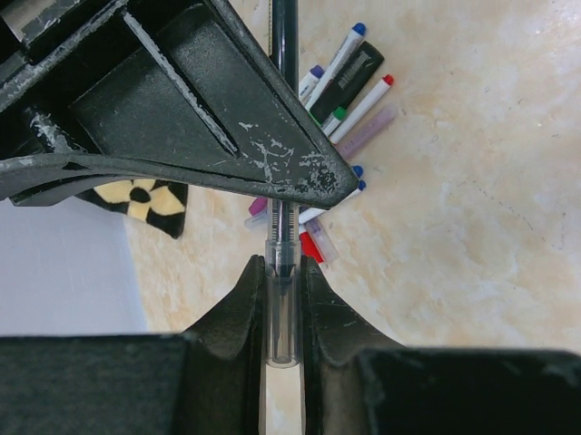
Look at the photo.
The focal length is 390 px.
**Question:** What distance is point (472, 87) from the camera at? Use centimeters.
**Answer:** ~27.0 centimeters

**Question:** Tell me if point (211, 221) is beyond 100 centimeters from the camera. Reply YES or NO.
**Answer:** NO

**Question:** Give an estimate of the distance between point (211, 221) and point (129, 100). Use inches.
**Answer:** ~14.6 inches

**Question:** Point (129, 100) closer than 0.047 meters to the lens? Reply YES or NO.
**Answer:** NO

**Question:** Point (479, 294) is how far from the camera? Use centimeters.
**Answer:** ~27.8 centimeters

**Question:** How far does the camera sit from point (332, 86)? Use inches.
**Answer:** ~13.0 inches

